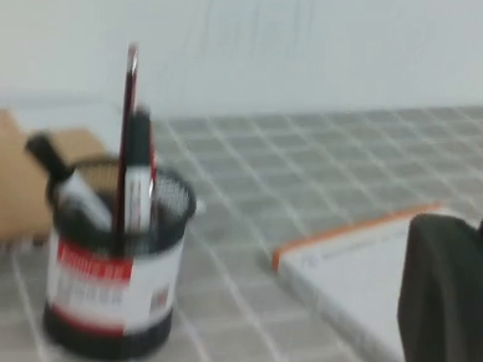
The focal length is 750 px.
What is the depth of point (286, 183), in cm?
68.3
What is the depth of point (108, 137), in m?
0.681
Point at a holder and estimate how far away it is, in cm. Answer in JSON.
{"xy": [115, 280], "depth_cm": 43.0}
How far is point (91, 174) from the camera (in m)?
0.473
